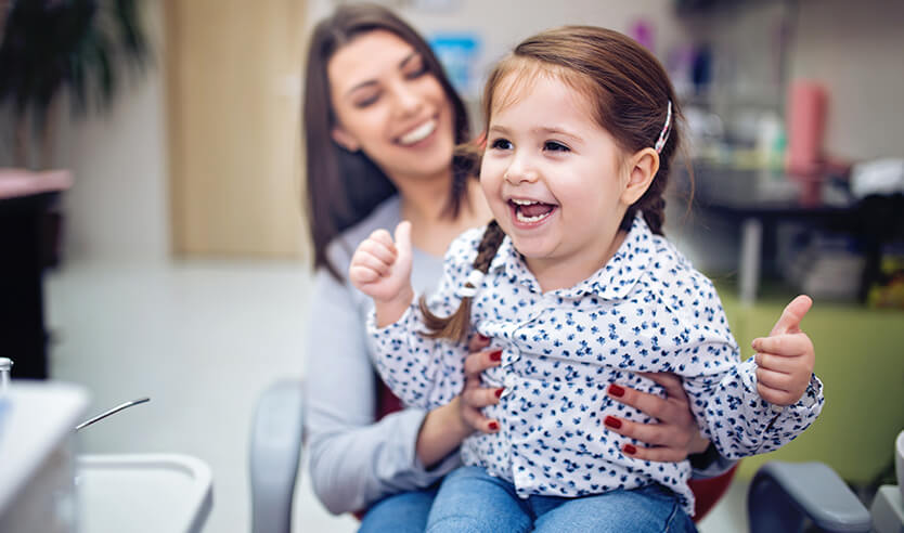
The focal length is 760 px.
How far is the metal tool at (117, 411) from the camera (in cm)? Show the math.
Edge pixels: (75, 428), (148, 397)
Real size parallel to the image plane ≈ 6.6 cm
Apparent size = sqrt((148 - 75)^2 + (428 - 397)^2) = 79 px
Depth = focal length * real size / apparent size = 760 * 6.6 / 79 = 63.5 cm
